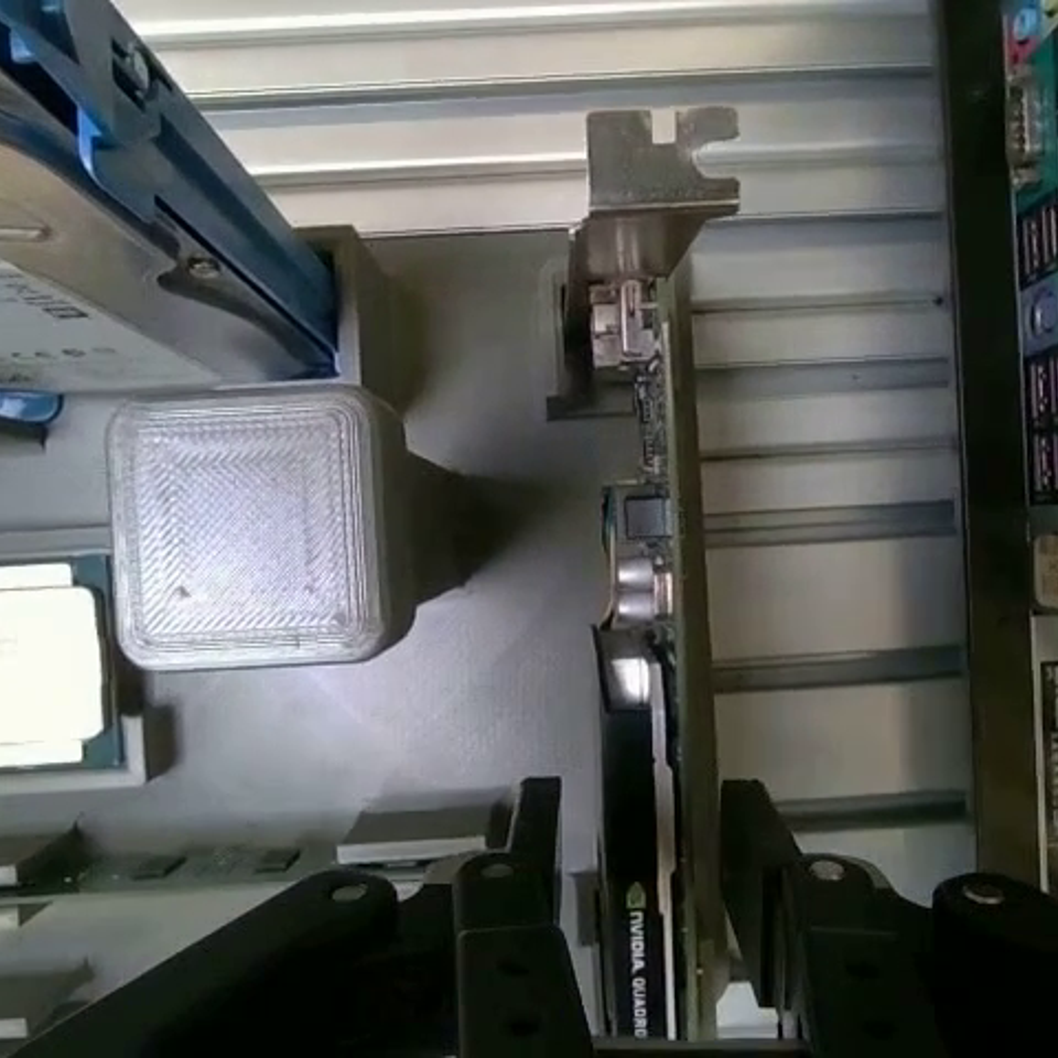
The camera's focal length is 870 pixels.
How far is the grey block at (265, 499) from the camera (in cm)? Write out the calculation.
Real span ≈ 2.9 cm
Edge pixels: (258, 388), (276, 667)
Span in pixels = sqrt((276 - 258)^2 + (667 - 388)^2) = 280 px
Depth = focal length * real span / span in pixels = 870 * 2.9 / 280 = 9.0 cm
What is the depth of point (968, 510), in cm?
21.4
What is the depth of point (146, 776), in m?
0.21
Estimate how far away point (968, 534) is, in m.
0.21
